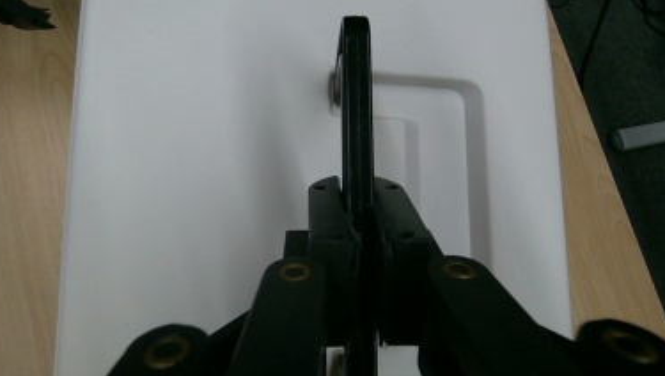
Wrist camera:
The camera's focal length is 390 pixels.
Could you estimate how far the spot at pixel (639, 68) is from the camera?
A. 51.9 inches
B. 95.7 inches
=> A
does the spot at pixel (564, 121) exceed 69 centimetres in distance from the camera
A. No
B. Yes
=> A
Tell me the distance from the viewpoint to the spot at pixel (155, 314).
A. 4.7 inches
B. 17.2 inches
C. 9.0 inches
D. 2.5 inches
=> A
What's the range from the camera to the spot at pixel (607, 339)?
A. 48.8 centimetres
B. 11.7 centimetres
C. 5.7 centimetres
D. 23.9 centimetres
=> C
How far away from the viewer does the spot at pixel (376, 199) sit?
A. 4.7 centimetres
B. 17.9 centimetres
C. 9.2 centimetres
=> C
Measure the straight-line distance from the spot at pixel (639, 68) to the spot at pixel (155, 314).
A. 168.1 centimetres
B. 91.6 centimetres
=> A
